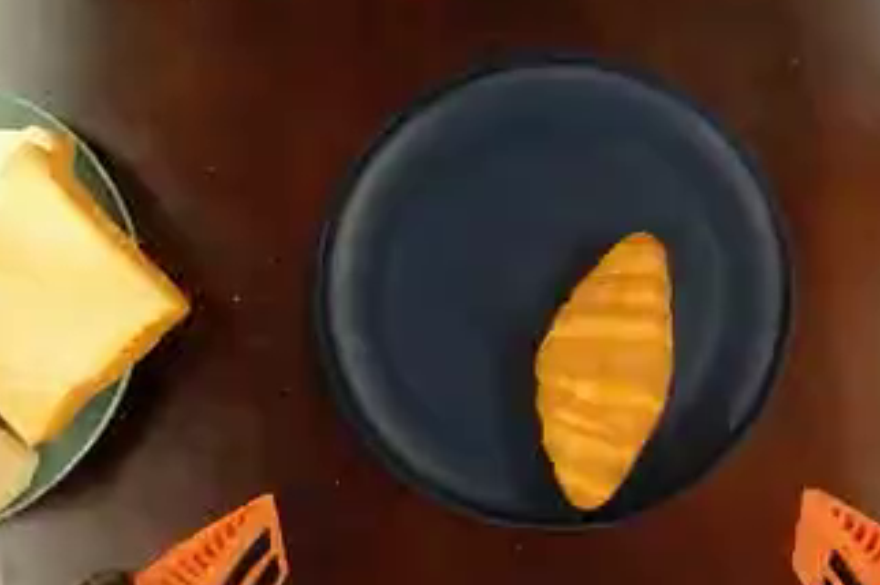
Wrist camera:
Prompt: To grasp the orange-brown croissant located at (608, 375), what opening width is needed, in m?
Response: 0.069 m

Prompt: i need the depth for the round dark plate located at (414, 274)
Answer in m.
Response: 0.366 m

